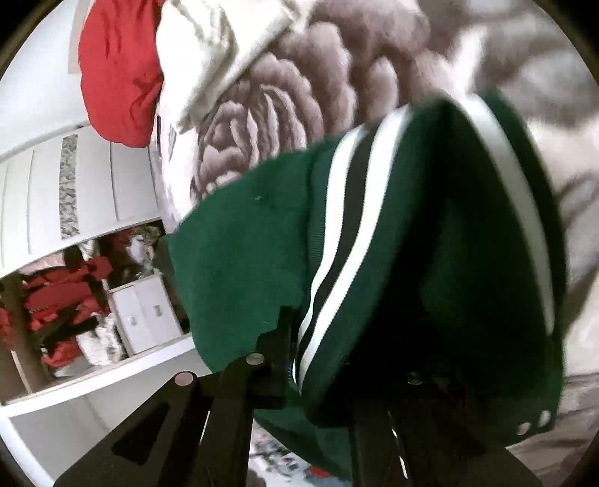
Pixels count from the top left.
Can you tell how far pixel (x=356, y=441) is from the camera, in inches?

About 1.6 inches.

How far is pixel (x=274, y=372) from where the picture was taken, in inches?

About 2.8 inches.

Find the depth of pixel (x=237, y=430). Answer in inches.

About 1.7 inches.

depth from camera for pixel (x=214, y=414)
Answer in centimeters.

About 4.8 centimeters.

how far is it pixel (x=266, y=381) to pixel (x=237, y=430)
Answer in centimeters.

About 2.6 centimeters.

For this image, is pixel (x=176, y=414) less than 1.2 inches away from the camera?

Nope.

